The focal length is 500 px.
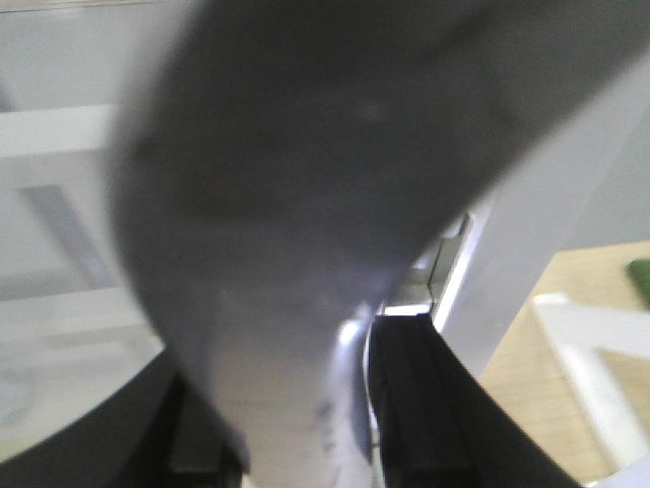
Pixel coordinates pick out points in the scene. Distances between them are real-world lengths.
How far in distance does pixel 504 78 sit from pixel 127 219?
12.4 cm

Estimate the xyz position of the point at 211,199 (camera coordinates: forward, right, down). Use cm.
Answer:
(11.9, -2.5, -0.6)

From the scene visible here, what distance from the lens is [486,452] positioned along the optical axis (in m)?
0.069

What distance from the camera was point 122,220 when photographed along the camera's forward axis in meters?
0.167

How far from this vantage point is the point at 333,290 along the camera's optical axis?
12.3 centimetres

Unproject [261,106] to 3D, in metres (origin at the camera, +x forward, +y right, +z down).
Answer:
(0.124, -0.014, -0.029)

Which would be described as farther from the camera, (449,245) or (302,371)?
(449,245)

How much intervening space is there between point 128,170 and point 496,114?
0.361ft

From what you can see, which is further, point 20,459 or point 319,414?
point 319,414

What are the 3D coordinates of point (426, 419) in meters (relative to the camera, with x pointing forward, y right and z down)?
(0.076, 0.016, 0.029)

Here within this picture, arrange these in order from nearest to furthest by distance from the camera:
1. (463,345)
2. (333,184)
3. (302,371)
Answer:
1. (302,371)
2. (333,184)
3. (463,345)

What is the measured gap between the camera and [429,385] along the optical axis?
0.083 m

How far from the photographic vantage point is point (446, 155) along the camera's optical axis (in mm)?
141

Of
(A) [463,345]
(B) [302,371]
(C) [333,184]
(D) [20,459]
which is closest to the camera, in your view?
(D) [20,459]

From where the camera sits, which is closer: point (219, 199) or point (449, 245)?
point (219, 199)

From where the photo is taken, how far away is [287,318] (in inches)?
4.26

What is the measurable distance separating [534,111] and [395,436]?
109 millimetres

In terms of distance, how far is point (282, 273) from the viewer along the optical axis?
0.387 ft

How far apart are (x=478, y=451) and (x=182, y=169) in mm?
95

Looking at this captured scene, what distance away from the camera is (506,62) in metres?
0.141

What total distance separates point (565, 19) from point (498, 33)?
1.7 centimetres

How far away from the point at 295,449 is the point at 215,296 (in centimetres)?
4.1

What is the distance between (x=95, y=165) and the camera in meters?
0.145
